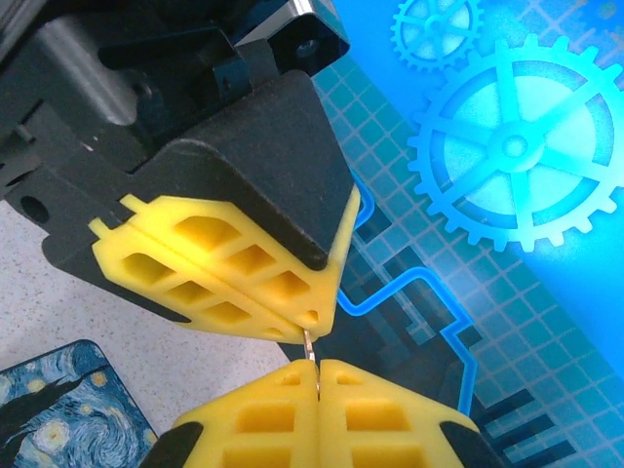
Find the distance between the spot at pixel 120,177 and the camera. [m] 0.062 meters
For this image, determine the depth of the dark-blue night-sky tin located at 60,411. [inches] 11.5 inches
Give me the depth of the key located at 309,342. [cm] 10.4 centimeters
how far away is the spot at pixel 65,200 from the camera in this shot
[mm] 72 millimeters
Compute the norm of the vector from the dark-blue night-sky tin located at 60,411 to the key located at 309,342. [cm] 29.0 centimeters
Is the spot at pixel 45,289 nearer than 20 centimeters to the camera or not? nope
